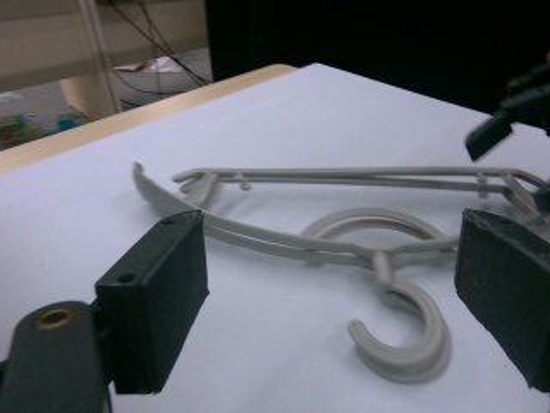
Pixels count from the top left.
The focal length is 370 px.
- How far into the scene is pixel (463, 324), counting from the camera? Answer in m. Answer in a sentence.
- The camera is separated from pixel (463, 324) by 0.260 m.
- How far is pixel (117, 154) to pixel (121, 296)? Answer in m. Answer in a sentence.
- The actual distance between pixel (117, 154) and pixel (121, 296) is close to 0.409 m.
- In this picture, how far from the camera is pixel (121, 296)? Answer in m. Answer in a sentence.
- The camera depth at pixel (121, 296) is 0.069 m.
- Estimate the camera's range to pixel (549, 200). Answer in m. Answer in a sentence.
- From where the picture was taken, pixel (549, 200) is about 0.222 m away.
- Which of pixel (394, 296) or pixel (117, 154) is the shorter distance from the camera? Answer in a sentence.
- Of pixel (394, 296) and pixel (117, 154), the camera is closer to pixel (394, 296).
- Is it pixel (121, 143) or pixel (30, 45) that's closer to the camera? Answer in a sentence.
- Of pixel (121, 143) and pixel (30, 45), the shallower in depth is pixel (121, 143).
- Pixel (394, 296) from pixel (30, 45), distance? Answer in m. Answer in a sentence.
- The vector from pixel (394, 296) to pixel (30, 45) has a length of 1.627 m.
